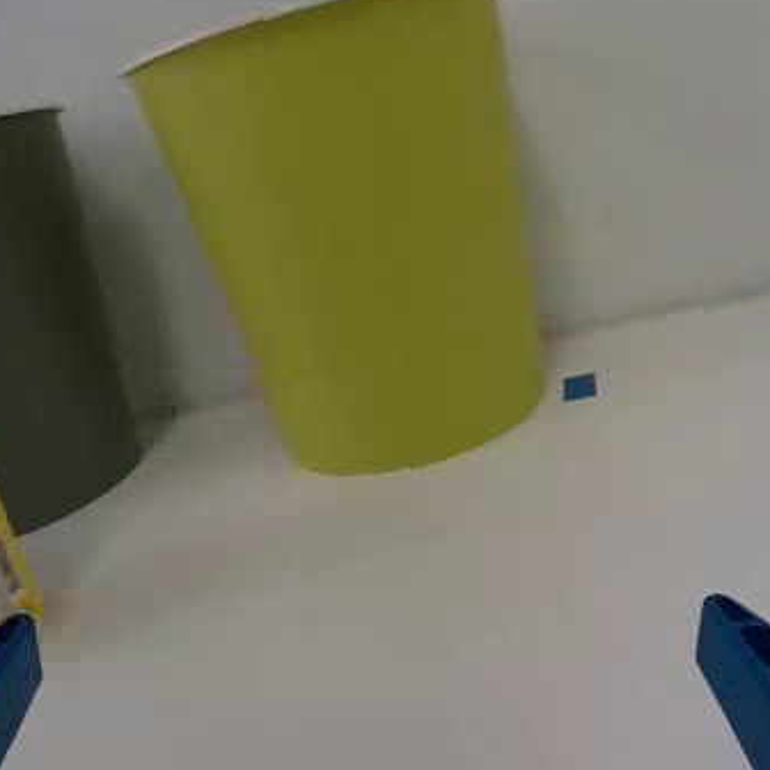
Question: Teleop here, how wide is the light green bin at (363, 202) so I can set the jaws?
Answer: 0.17m

